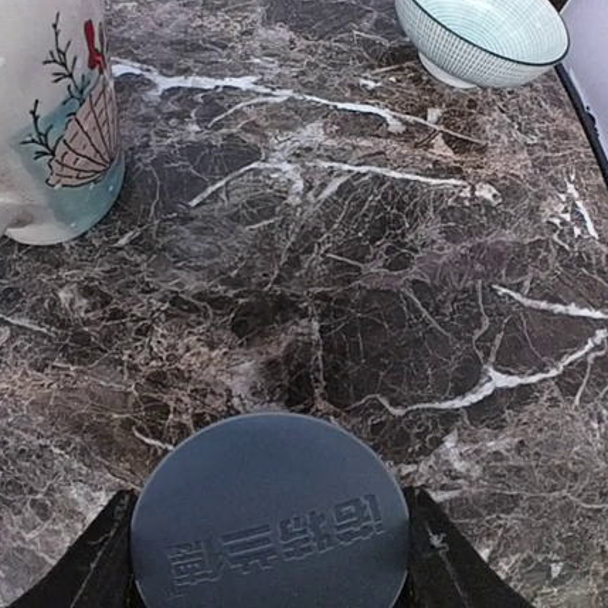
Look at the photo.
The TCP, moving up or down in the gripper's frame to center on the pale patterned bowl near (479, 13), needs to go 0.12 meters up.
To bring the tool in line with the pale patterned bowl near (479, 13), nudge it right.
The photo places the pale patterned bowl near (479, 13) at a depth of 0.27 meters.
